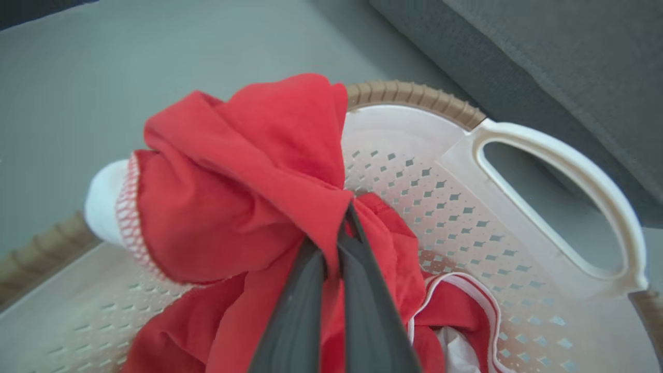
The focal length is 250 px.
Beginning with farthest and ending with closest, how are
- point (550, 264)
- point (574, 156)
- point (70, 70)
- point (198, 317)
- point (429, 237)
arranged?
point (70, 70), point (429, 237), point (198, 317), point (550, 264), point (574, 156)

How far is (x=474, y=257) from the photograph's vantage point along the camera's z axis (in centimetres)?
18.1

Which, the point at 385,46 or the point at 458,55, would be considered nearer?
the point at 458,55

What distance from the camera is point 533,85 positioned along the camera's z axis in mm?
230

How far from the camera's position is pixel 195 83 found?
0.27 metres

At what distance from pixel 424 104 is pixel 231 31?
281 millimetres

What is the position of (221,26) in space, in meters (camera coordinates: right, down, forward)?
(-0.136, -0.210, 0.298)

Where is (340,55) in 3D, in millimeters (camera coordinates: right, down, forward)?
(10, -192, 334)

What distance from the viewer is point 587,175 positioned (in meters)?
0.11

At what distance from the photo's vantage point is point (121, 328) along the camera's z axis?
142 mm

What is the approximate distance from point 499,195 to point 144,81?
0.33 m

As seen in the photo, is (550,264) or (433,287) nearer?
(550,264)

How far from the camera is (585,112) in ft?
0.69

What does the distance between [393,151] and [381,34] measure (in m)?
0.28

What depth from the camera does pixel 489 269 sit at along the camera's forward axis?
6.91 inches

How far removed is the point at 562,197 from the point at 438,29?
26.3 centimetres

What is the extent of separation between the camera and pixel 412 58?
13.91 inches

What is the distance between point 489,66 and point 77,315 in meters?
0.36

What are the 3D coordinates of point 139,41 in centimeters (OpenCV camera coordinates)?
(-21.3, -17.3, 26.3)

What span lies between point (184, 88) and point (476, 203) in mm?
294

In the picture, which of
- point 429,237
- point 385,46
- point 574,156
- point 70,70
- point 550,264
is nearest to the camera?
point 574,156

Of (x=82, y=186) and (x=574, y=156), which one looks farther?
(x=82, y=186)

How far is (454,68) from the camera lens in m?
0.28
